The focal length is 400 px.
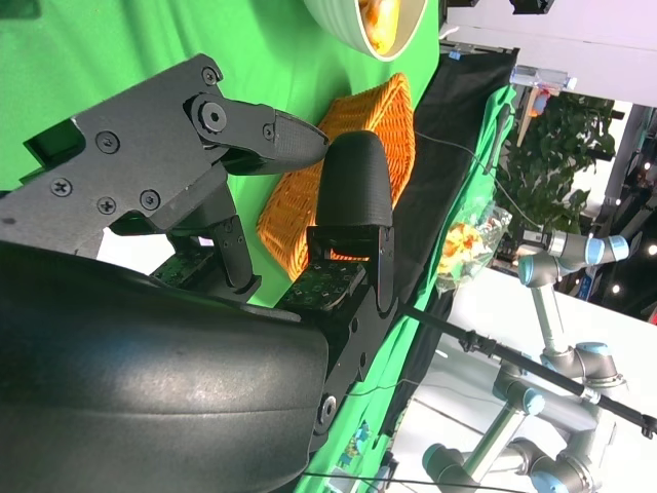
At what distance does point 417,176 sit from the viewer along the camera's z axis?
1.109m

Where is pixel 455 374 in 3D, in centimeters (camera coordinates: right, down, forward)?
(49.9, 53.2, 164.0)

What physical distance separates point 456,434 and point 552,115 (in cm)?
381.8

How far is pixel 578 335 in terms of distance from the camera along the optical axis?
181.8cm

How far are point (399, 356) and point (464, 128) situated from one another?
658 mm

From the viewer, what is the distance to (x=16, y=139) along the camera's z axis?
0.730 feet

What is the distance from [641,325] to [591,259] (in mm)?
983

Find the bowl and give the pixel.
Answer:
[365, 26]

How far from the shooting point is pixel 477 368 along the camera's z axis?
5.258 ft

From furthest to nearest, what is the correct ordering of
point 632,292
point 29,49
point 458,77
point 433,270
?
1. point 632,292
2. point 458,77
3. point 433,270
4. point 29,49

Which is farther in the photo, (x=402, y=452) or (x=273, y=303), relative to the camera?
(x=402, y=452)

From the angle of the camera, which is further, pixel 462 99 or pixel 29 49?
pixel 462 99

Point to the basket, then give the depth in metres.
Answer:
[296,211], 0.429 metres

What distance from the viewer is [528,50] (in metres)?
2.802

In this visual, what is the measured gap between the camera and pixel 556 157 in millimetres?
4288

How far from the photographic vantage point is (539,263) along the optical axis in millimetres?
1541

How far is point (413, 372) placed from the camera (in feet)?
4.108

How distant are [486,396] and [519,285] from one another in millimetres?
605

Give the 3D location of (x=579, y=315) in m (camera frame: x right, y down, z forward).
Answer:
(1.157, 0.331, 1.864)
